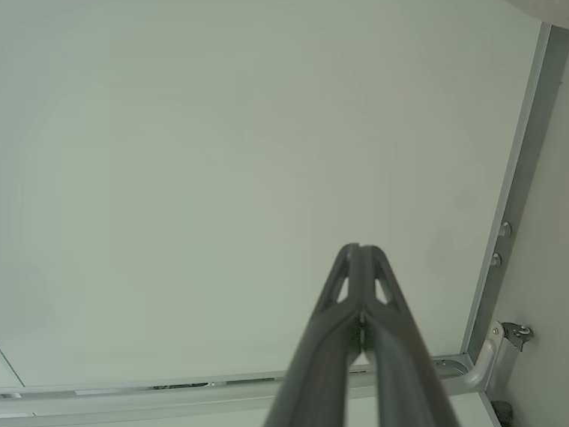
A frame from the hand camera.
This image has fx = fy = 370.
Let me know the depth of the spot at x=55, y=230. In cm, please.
Approximately 79.8 cm.
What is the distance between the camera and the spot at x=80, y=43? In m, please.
Approximately 0.639 m.
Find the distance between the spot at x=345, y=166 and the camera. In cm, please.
Approximately 71.3 cm.
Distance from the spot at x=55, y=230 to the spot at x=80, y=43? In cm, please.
Approximately 36.4 cm.
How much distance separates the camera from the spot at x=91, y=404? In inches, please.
Approximately 38.0 in.
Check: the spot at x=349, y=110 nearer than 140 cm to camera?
Yes.
